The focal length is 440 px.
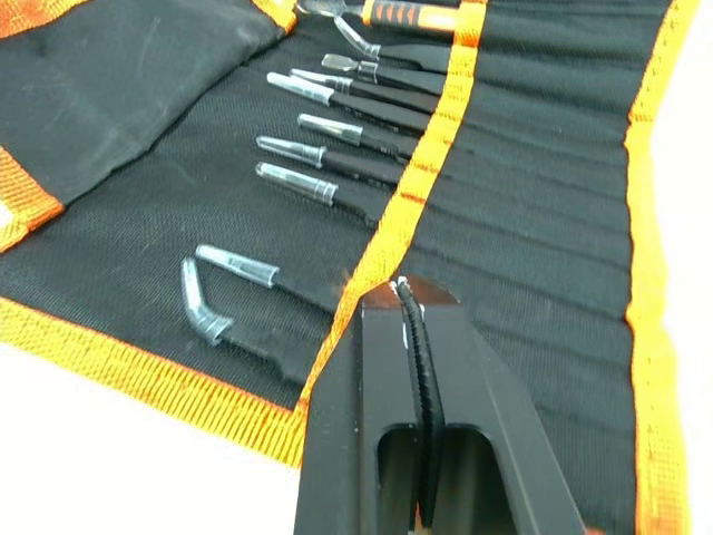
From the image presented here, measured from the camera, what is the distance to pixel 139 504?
8.0 centimetres

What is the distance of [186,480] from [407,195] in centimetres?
9.0

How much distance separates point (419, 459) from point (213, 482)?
0.048 metres

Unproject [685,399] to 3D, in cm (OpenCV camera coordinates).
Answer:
(7.2, 3.0, 9.3)

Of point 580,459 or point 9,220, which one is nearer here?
point 580,459

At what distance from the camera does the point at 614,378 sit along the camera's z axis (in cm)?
9.7

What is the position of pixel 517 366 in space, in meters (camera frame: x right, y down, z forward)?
(0.037, 0.023, 0.098)

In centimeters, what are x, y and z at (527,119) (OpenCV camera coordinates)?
(6.0, -5.0, 15.0)

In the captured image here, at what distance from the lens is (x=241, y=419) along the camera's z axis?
3.56 inches

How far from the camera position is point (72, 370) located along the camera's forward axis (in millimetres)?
96

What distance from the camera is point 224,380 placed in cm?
9.5

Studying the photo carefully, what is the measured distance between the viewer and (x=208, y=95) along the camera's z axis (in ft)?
0.503

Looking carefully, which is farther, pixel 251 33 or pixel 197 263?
pixel 251 33

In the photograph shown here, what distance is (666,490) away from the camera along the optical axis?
0.271ft

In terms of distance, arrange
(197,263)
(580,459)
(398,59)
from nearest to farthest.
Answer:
(580,459) < (197,263) < (398,59)

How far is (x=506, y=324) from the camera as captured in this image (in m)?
0.104

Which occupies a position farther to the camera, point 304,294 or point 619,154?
point 619,154

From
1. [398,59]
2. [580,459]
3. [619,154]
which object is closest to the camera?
[580,459]

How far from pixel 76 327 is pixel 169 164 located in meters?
0.058

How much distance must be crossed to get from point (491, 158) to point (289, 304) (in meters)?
0.080

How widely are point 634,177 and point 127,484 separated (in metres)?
0.159

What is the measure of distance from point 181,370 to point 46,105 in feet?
0.312

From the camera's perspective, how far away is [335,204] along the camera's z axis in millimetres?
127
